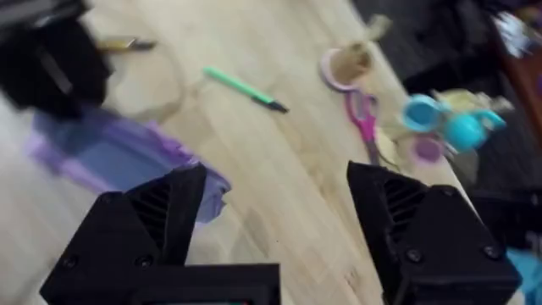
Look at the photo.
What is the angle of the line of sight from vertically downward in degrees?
About 28 degrees.
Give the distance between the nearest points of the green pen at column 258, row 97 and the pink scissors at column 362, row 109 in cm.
About 13.0 cm.
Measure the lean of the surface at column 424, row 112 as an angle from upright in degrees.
About 0 degrees.
